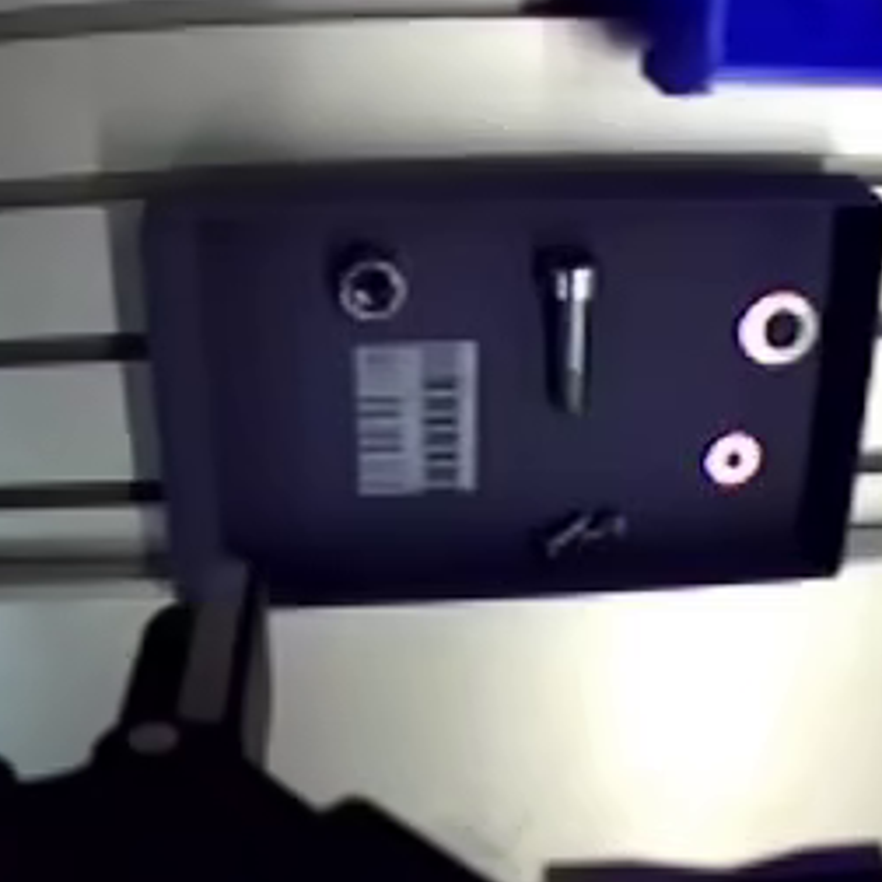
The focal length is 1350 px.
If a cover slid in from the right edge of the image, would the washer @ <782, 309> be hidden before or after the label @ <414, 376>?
before
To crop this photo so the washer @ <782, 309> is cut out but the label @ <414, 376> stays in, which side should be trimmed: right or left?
right
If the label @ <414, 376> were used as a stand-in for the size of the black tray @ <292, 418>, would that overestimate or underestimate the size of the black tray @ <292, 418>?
underestimate
